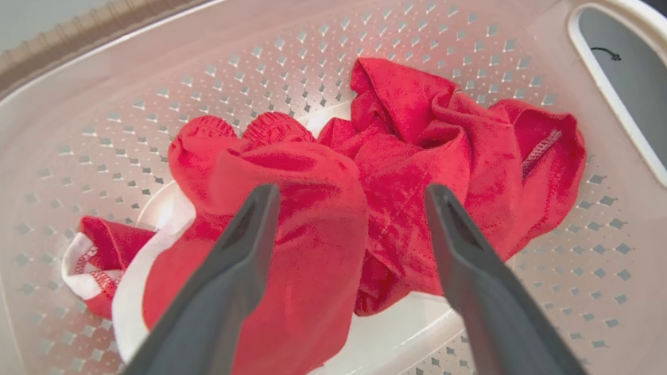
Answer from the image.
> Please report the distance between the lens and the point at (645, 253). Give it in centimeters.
18.0 centimeters
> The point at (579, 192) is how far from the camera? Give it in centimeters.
21.3 centimeters
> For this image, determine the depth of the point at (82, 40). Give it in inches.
5.8 inches
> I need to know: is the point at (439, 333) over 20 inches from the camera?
No
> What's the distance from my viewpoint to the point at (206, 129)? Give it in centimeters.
20.6 centimeters
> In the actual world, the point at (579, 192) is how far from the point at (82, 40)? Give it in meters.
0.253 meters
